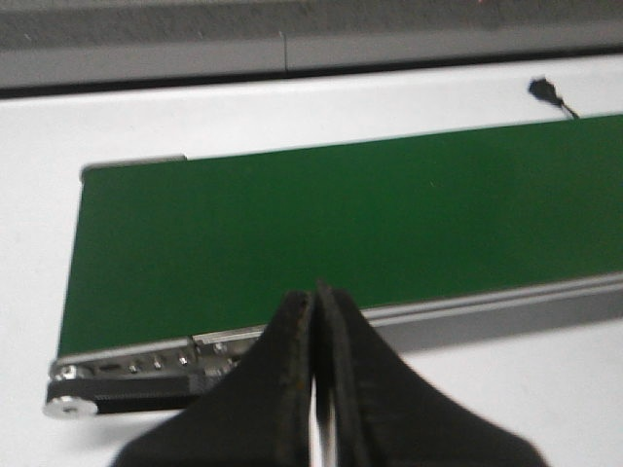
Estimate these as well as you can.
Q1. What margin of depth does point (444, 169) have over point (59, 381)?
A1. 12 cm

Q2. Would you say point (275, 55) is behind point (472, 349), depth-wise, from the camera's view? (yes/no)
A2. Yes

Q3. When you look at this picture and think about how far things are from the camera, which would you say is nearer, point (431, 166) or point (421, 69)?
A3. Point (431, 166)

